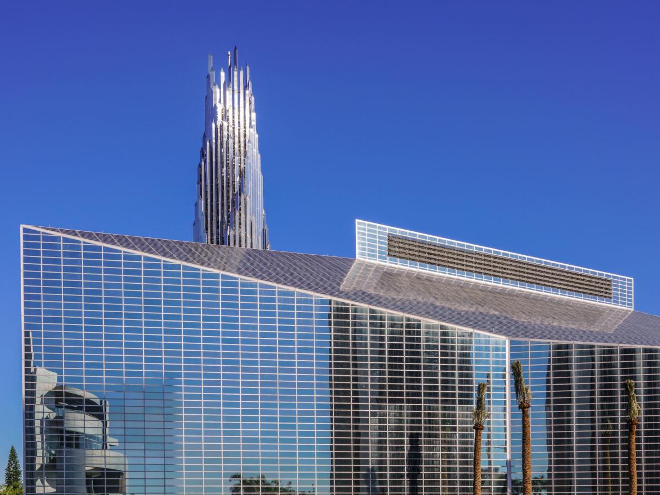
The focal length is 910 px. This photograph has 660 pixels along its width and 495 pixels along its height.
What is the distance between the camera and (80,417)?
7406 cm

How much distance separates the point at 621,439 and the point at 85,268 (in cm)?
4849

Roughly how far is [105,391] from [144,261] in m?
11.4

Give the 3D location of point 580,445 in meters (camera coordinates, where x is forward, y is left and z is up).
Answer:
(79.63, -21.84, -17.27)

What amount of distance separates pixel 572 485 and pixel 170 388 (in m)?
35.7

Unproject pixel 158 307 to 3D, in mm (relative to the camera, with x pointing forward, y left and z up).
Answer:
(78018, 14706, -5126)

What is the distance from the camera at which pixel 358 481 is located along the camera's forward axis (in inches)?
3115

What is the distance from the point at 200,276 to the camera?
79.6m

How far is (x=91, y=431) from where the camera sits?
7419 cm

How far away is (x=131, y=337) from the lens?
3025 inches

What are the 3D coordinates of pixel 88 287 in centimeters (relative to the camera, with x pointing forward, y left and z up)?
(7688, 2037, -341)

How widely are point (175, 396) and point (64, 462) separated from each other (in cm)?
1019

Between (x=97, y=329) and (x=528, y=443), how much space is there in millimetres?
36735

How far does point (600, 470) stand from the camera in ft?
260

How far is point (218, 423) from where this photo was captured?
253ft

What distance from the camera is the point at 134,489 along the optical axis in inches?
2914

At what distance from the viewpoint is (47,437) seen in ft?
241

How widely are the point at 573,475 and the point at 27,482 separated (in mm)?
45805
